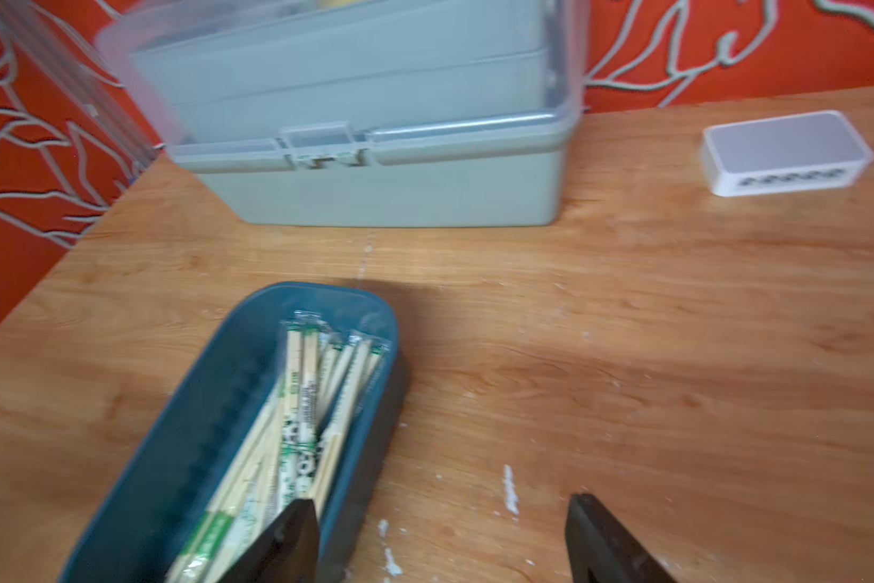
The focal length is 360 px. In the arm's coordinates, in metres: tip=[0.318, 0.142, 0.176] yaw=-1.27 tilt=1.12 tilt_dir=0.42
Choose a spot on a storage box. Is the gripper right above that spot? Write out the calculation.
Storage box: pixel (372, 111)
Spot straight below the gripper: (503, 563)
Error right in the picture ≈ -0.072 m
Error up in the picture ≈ 0.294 m
Picture right, in the arm's axes = (cos(yaw), sin(yaw)) = (cos(-1.27), sin(-1.27)) = (0.296, -0.955)
Picture up, in the arm's axes = (-sin(yaw), cos(yaw)) = (0.955, 0.296)
Move = error right * picture right + error up * picture up = -0.072 * (0.296, -0.955) + 0.294 * (0.955, 0.296) = (0.259, 0.156) m
New position = tip + move = (0.318, 0.142) + (0.259, 0.156) = (0.577, 0.298) m
Length of the move = sqrt(0.259^2 + 0.156^2) = 0.302 m
Lined up (within 0.02 m)? 0.302 >= 0.02, so no
